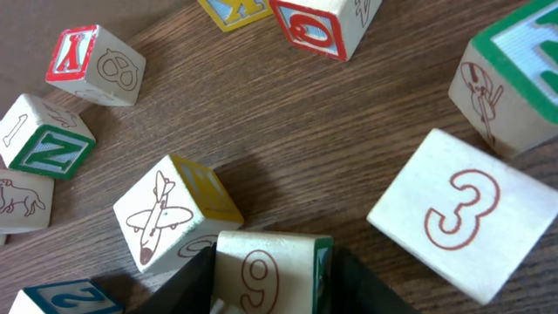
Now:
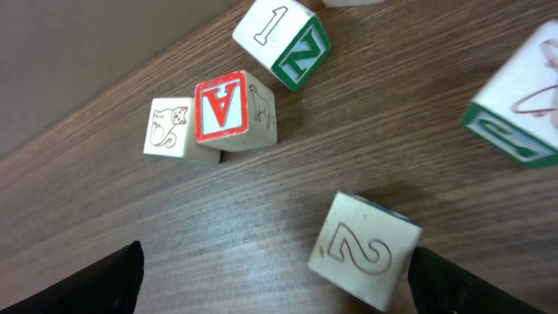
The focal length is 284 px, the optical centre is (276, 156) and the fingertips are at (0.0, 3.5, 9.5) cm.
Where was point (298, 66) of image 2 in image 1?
[55, 161]
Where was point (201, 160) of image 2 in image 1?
out of view
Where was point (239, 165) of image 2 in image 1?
[19, 246]
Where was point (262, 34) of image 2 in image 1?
[9, 136]
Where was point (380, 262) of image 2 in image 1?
out of view
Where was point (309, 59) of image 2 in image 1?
[69, 154]
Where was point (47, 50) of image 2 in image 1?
out of view
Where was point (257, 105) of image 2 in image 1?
[8, 197]
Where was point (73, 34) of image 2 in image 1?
out of view
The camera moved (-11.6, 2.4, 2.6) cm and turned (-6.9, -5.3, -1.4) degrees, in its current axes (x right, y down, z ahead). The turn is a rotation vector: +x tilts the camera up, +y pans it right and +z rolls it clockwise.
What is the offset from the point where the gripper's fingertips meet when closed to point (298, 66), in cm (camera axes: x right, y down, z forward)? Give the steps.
In image 1: (55, 161)
Lens distortion: small
Without the rotation = (55, 161) rotated by (6.9, 5.3, 1.4) degrees = (94, 123)
Parallax in x = 94 - 298 = -204 px
Pixels from centre = 94 - 276 = -182 px
Depth = (focal length * move right - pixels from centre * move ahead) / parallax = (284 * (-11.6) - (-182) * 2.6) / (-204) = (-3294.4 - (-473.2)) / (-204) = -2821.2 / (-204) = 13.8 cm
Right of the camera = (x - centre x) * depth / focal length = (298 - 276) * 13.8 / 284 = 1.1 cm
Down from the camera = (y - centre y) * depth / focal length = (66 - 156) * 13.8 / 284 = -4.4 cm
Offset = (right, down, depth) - fingertips = (1.1, -4.4, 13.8) - (0.0, 3.5, 9.5) = (1.1, -7.9, 4.3) cm
Between the fingers? no
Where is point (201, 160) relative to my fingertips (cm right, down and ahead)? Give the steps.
In image 1: out of view, so can't triangulate
Estimated depth ≈ 15.1 cm
Right of the camera = (x - centre x) * depth / focal length = (201 - 276) * 15.1 / 284 = -4.0 cm
Down from the camera = (y - centre y) * depth / focal length = (160 - 156) * 15.1 / 284 = 0.2 cm
Offset = (right, down, depth) - fingertips = (-4.0, 0.2, 15.1) - (0.0, 3.5, 9.5) = (-4.0, -3.3, 5.6) cm
Between the fingers? no
